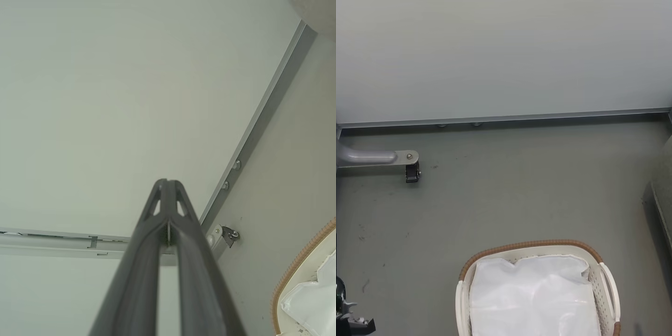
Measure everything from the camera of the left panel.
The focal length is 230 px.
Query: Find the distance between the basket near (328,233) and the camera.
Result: 34.7 centimeters
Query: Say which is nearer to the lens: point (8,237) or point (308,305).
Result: Point (308,305)
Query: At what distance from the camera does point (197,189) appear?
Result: 79.8 centimeters
